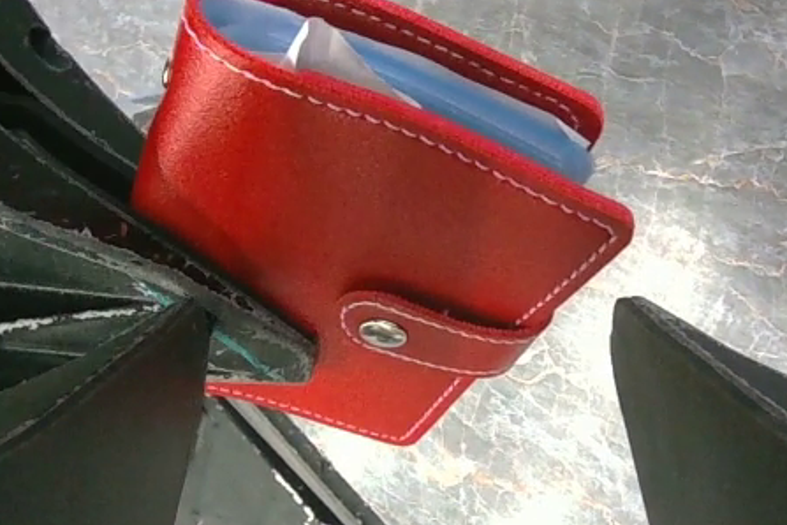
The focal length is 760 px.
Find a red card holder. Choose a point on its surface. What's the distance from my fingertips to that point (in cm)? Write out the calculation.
Where the fingertips would meet: at (411, 314), depth ≈ 14.9 cm
Red card holder: at (379, 215), depth ≈ 12.8 cm
Ahead = object depth - fingertip depth = 12.8 - 14.9 = -2.1 cm
Right of the fingertips ≈ -0.5 cm
Down from the fingertips ≈ -1.9 cm
Distance = √(ahead² + right² + down²) = √((-2.1)² + (-0.5)² + (-1.9)²) = 2.9 cm
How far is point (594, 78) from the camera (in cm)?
28.5
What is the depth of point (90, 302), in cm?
14.8
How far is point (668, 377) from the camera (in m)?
0.12
